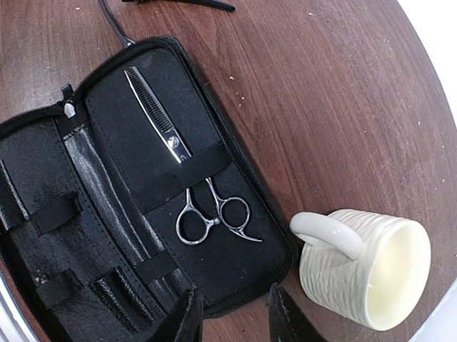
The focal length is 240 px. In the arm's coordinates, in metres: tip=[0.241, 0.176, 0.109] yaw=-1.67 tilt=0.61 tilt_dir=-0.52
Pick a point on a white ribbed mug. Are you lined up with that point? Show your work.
White ribbed mug: at (368, 267)
Where the gripper would land if lowered straight down: (204, 257)
Error right in the image ≈ 0.098 m
Error up in the image ≈ -0.006 m
Image right, in the arm's axes = (cos(yaw), sin(yaw)) = (cos(-1.67), sin(-1.67)) = (-0.099, -0.995)
Image up, in the arm's axes = (-sin(yaw), cos(yaw)) = (0.995, -0.099)
Move = error right × image right + error up × image up = 0.098 × (-0.099, -0.995) + (-0.006) × (0.995, -0.099) = (-0.016, -0.097) m
Target = tip + move = (0.241, 0.176) + (-0.016, -0.097) = (0.225, 0.079) m
Distance to move = √((-0.016)² + (-0.097)²) = 0.098 m
Lined up (within 0.02 m)? 0.098 ≥ 0.02, so no
